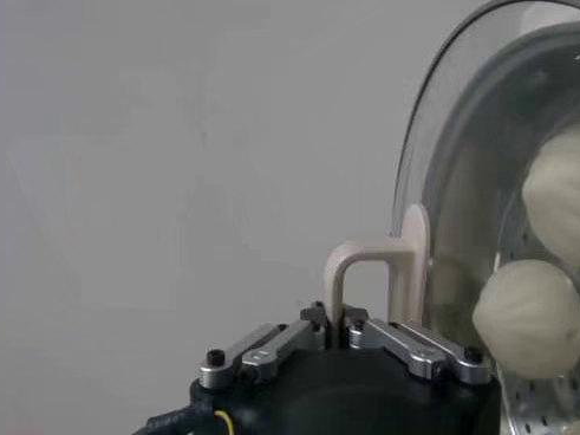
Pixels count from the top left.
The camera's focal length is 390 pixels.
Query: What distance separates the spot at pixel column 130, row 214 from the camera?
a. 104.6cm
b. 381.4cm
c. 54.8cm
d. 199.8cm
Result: c. 54.8cm
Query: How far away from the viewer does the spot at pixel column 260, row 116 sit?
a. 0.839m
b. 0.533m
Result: b. 0.533m
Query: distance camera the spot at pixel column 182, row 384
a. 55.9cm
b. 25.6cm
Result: a. 55.9cm
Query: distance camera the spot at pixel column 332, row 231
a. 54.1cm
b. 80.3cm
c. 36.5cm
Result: a. 54.1cm
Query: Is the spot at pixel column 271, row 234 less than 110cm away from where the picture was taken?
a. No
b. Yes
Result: b. Yes
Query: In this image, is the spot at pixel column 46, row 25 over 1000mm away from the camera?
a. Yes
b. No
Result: b. No
